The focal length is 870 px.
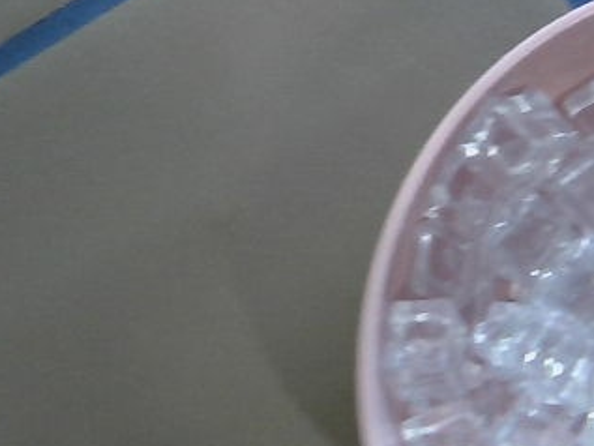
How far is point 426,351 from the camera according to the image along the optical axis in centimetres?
26.5

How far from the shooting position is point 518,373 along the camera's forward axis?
0.848ft

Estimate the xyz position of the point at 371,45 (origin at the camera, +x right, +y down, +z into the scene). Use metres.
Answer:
(0.028, -0.065, 0.314)

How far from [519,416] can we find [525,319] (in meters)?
0.029

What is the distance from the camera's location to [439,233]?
27.1 centimetres

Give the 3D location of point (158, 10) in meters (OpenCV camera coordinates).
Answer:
(-0.050, -0.077, 0.310)

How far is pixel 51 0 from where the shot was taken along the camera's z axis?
308 millimetres

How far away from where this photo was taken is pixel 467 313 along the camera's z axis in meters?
0.271

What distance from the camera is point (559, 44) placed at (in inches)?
8.94

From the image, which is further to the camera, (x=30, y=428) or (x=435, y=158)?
(x=30, y=428)

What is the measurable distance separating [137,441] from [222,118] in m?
0.117

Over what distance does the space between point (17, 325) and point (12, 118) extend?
73mm

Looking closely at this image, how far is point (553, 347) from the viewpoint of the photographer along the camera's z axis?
256 mm

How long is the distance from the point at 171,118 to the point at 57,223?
0.055 m

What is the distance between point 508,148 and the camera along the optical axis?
0.256 metres

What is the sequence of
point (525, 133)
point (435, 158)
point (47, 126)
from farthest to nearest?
point (47, 126)
point (525, 133)
point (435, 158)

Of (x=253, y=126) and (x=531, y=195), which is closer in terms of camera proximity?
(x=531, y=195)

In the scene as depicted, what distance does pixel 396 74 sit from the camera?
12.38 inches

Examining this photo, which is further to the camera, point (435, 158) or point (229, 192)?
point (229, 192)

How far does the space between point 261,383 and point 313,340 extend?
2.4 centimetres

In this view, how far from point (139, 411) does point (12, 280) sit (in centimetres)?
6.4

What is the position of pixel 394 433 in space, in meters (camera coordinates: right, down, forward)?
(0.028, 0.061, 0.256)

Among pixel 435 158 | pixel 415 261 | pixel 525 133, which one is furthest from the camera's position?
pixel 415 261
